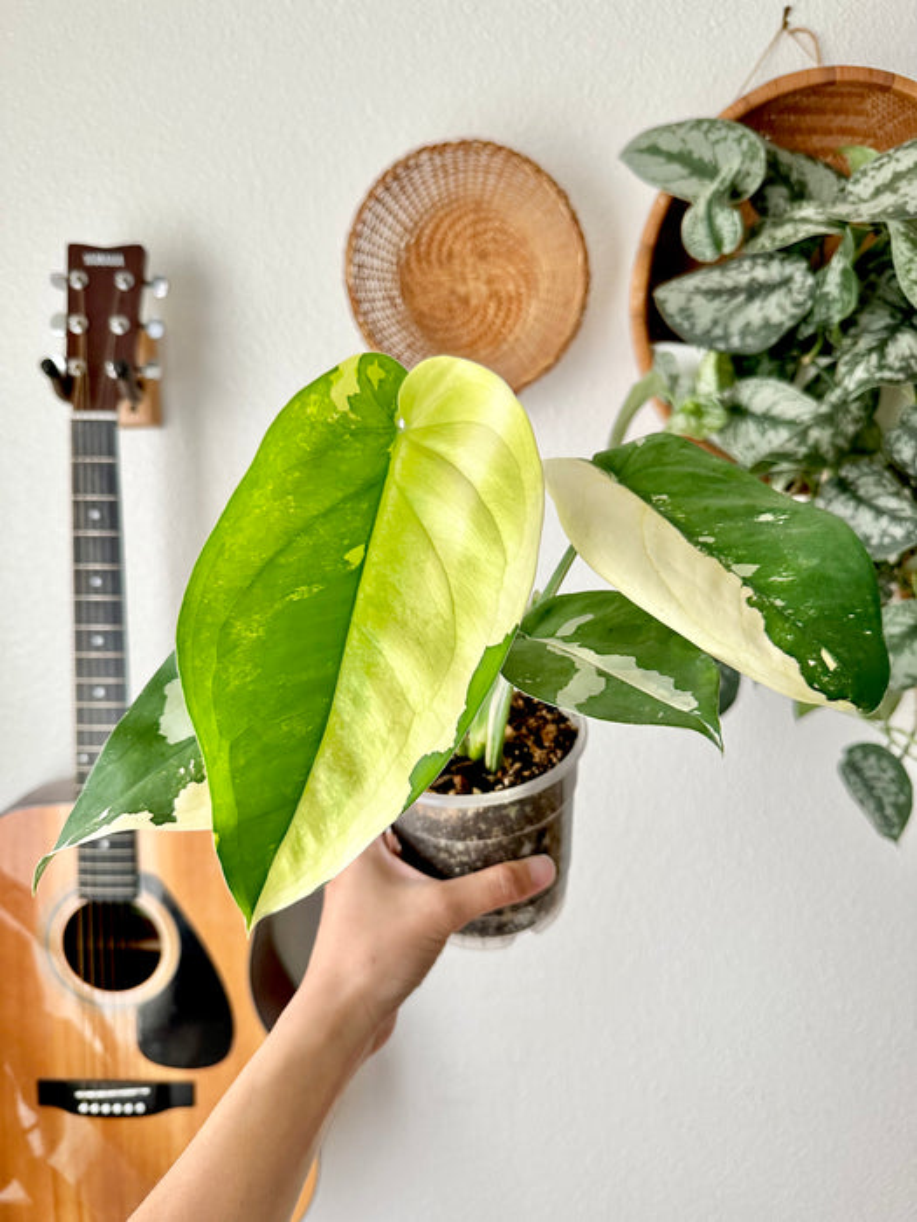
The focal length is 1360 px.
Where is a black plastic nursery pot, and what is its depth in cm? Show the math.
Pixel: (498, 838)
Opposite edges: (432, 875), (575, 786)
Size in pixels = sqrt((575 - 432)**2 + (875 - 786)**2) = 168 px
Real size ~ 10.8 cm
Distance from the camera = focal length * real size / size in pixels = 1360 * 10.8 / 168 = 87.4 cm
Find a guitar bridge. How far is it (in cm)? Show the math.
Pixel: (114, 1097)
Opposite edges: (39, 1095), (193, 1098)
Size in pixels = sqrt((193 - 39)**2 + (1098 - 1095)**2) = 154 px
Real size ~ 14.4 cm
Distance from the camera = focal length * real size / size in pixels = 1360 * 14.4 / 154 = 127.2 cm
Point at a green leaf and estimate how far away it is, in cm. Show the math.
Pixel: (357, 611)
Opposite edges: (247, 915), (451, 360)
Size in pixels = sqrt((451 - 247)**2 + (915 - 360)**2) = 591 px
Real size ~ 24.6 cm
Distance from the camera = focal length * real size / size in pixels = 1360 * 24.6 / 591 = 56.6 cm
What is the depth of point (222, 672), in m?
0.552
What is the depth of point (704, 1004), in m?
1.428
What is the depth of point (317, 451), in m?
0.608
